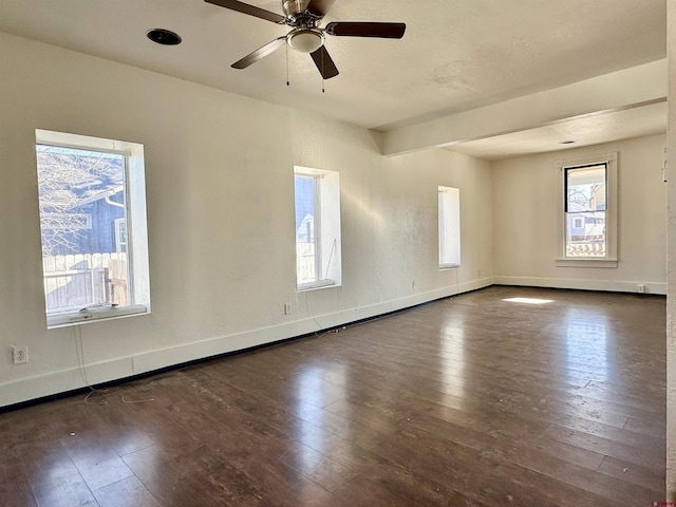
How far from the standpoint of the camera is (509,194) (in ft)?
26.7

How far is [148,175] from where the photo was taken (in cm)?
338

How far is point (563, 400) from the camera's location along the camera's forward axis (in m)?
2.64

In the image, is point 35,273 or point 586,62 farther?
point 586,62

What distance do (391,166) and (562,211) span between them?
395 cm

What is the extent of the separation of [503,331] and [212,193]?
3628 mm

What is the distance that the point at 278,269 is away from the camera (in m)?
4.34

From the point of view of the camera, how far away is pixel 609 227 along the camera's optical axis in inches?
272

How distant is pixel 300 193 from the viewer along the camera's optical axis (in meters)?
4.95

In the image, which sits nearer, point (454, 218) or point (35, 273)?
point (35, 273)

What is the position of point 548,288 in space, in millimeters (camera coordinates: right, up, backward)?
(4224, -709, -7676)

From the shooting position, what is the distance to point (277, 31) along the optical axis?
2.77 meters

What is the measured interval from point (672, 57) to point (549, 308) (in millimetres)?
5507

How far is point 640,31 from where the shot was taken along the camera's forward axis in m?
2.87

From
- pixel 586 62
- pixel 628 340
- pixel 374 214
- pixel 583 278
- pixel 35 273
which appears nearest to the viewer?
pixel 35 273

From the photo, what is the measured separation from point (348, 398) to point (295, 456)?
795 mm

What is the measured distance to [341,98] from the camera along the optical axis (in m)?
4.15

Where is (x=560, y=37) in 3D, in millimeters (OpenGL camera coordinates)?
(1708, 1659, -2941)

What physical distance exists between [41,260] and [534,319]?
539cm

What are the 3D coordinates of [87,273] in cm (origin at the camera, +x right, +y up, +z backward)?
(-215, -17, -328)

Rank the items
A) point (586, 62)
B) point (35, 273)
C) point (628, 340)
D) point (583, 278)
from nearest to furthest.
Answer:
point (35, 273) → point (586, 62) → point (628, 340) → point (583, 278)

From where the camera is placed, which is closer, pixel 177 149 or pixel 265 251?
pixel 177 149

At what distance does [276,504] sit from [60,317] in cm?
244
